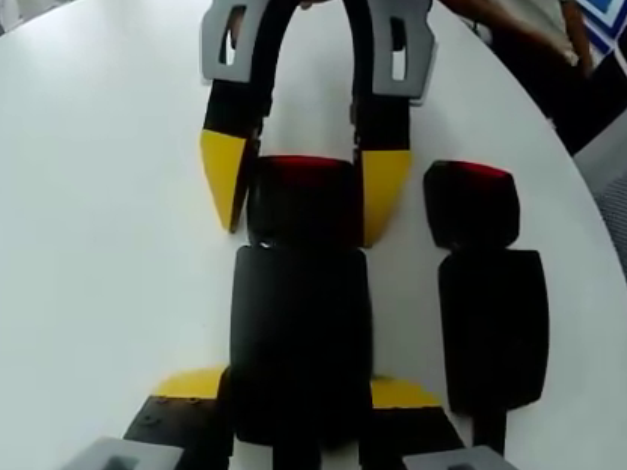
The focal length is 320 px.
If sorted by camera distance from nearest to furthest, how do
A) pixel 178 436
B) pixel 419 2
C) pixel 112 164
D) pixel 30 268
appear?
pixel 178 436 < pixel 419 2 < pixel 30 268 < pixel 112 164

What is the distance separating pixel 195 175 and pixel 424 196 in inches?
5.07

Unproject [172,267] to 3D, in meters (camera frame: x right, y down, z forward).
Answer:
(-0.067, 0.016, 0.142)

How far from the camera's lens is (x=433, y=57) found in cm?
11.4

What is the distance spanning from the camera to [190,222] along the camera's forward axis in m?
0.15

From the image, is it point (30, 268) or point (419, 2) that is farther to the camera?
point (30, 268)

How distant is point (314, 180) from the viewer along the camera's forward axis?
5.61 inches

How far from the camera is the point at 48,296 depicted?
0.406ft

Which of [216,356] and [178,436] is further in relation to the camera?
[216,356]

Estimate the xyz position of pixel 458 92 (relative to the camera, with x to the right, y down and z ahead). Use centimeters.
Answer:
(12.8, -12.1, 23.7)

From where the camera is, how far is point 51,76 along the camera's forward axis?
0.726 ft

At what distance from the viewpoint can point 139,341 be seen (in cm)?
12.3

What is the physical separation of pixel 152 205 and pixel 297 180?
0.267 ft

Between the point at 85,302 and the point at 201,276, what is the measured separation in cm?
6.4

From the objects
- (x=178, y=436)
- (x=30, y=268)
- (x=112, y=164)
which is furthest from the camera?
(x=112, y=164)

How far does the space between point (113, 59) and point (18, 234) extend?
0.20 meters

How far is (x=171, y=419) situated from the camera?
67 mm

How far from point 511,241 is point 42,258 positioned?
0.26 metres

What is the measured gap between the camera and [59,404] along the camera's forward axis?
0.10 meters

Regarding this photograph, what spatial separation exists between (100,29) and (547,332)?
1.667ft

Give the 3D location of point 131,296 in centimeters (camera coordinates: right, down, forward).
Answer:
(-8.5, 3.0, 13.2)

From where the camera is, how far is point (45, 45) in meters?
0.26

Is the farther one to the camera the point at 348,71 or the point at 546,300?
the point at 348,71
